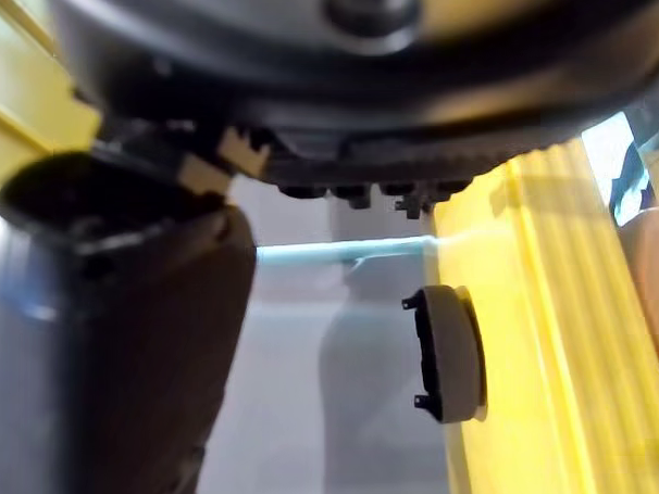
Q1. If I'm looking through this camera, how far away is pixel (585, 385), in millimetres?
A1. about 129 mm

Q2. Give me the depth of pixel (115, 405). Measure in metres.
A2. about 0.047 m

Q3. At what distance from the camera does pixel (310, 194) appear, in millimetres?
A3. about 105 mm

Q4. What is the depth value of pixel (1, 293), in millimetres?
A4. about 39 mm

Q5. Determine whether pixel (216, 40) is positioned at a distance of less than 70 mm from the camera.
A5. yes

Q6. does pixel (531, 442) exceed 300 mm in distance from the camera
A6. no

